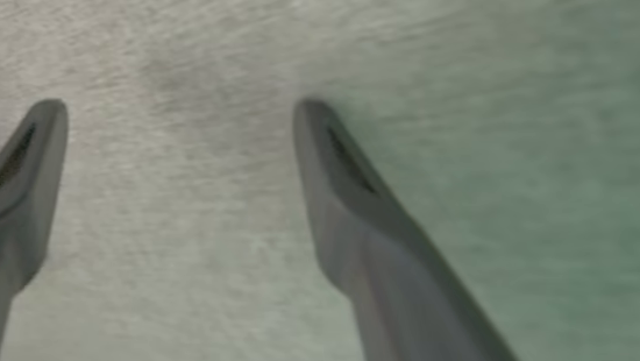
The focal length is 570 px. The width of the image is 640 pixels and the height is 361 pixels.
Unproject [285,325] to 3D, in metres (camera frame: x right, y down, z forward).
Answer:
(-0.008, 0.032, 0.135)

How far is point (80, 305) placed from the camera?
0.557ft

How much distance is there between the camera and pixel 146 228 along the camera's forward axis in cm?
14.0

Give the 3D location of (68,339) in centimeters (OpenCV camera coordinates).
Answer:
(-8.1, 5.3, 18.2)

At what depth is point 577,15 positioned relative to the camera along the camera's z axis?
84 millimetres

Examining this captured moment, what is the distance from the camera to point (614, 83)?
8.7 centimetres

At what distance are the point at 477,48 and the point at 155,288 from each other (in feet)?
0.327

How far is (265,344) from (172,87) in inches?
2.53

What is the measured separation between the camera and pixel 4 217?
0.073 m

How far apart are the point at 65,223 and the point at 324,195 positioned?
0.095 metres

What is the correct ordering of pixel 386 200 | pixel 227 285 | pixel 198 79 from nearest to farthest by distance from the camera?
1. pixel 386 200
2. pixel 198 79
3. pixel 227 285

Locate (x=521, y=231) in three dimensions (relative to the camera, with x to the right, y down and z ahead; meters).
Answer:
(0.031, 0.007, 0.102)

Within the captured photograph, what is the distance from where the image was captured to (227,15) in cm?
10.3

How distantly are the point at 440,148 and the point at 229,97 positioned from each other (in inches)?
1.54

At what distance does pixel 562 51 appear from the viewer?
8.7cm

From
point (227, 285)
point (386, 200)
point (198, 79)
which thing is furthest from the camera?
point (227, 285)

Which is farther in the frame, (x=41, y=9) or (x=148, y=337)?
(x=148, y=337)

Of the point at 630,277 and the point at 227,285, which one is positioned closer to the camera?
the point at 630,277

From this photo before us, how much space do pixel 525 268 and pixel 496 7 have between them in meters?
0.043

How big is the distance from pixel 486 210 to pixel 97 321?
120mm

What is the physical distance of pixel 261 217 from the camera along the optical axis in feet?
0.401

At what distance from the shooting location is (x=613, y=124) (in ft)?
0.294

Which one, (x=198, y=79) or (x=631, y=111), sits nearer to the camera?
(x=631, y=111)
